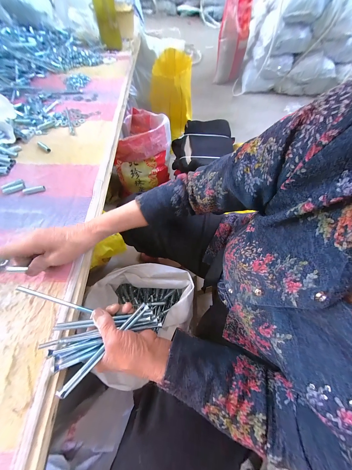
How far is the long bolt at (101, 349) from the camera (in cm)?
24.0
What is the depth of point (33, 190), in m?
0.358
